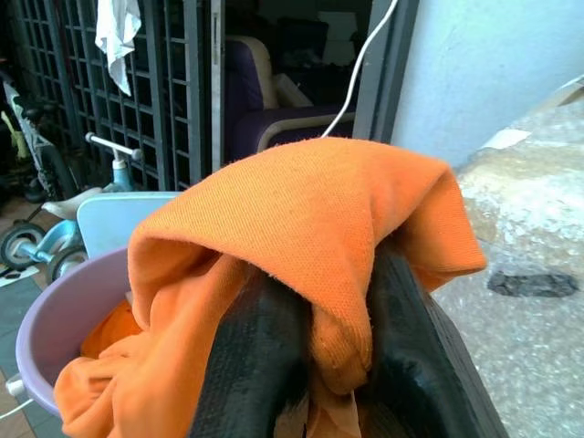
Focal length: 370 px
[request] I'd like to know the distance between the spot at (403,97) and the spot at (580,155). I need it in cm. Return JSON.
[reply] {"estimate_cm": 65.6}
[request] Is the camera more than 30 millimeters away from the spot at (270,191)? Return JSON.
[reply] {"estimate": true}
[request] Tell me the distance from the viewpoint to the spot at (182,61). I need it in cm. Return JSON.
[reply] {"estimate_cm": 131.2}
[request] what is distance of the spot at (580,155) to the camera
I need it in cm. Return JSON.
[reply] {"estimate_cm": 24.3}
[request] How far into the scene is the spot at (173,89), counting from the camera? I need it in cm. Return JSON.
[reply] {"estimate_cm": 134.9}
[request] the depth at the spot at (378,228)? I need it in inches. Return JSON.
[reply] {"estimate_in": 2.8}
